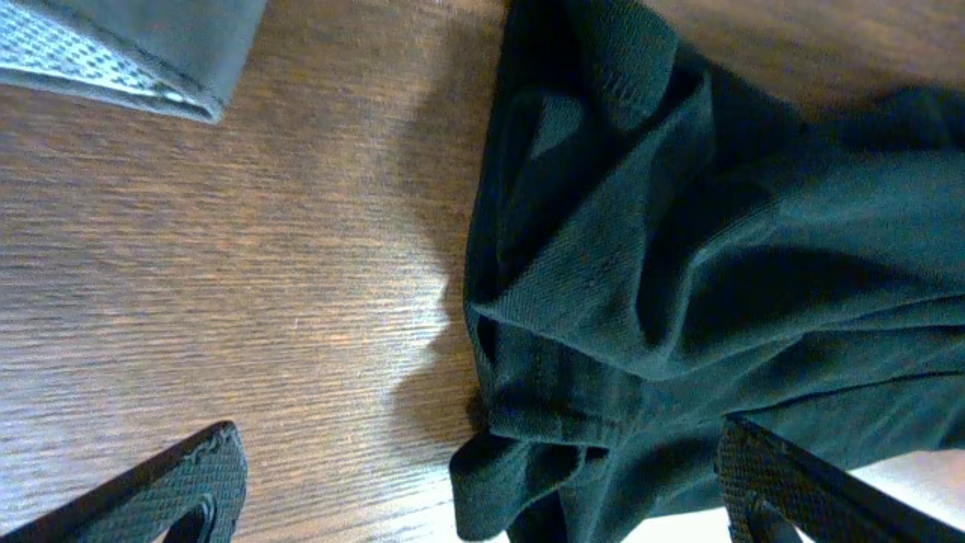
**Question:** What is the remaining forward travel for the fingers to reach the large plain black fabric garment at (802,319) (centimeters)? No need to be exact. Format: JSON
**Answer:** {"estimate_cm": 8}

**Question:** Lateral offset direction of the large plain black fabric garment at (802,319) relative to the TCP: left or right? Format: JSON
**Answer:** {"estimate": "right"}

